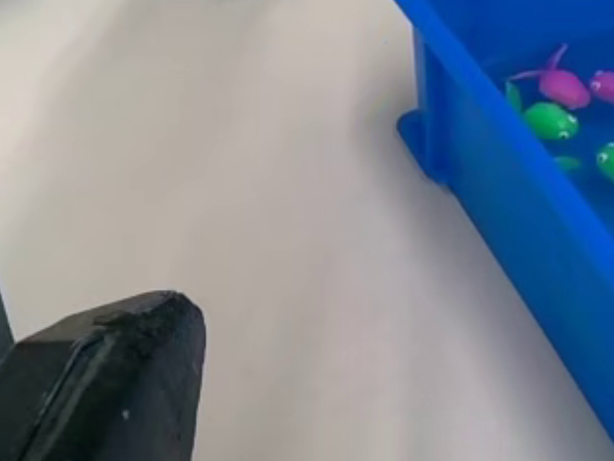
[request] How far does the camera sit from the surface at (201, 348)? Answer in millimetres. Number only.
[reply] 100
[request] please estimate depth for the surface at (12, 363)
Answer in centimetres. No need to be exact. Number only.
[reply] 7
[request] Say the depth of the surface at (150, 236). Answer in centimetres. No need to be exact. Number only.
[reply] 33
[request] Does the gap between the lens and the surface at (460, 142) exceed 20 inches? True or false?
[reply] False.
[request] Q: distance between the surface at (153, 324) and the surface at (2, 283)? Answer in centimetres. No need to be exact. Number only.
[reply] 27
